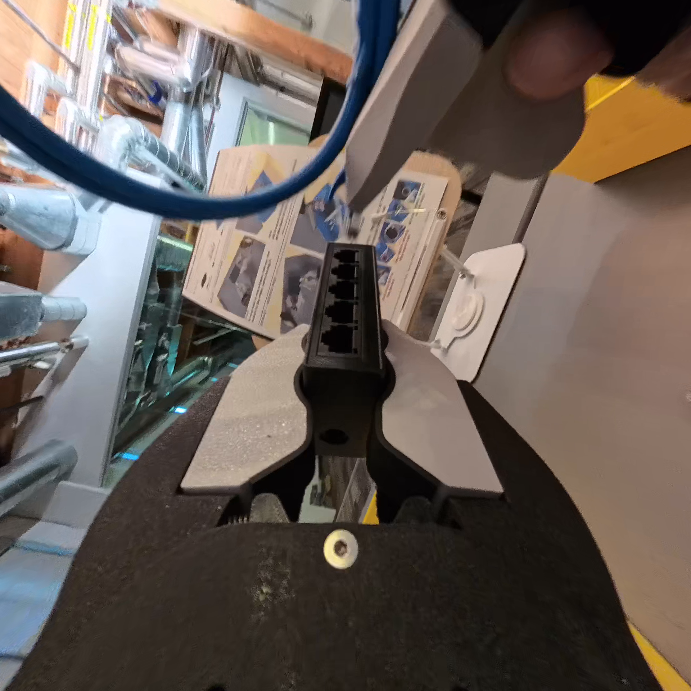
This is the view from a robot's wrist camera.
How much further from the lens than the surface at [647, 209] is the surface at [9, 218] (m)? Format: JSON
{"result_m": 1.53}
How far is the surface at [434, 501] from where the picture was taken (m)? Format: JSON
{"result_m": 0.06}
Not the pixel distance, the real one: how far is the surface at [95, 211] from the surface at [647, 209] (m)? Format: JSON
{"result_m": 3.18}
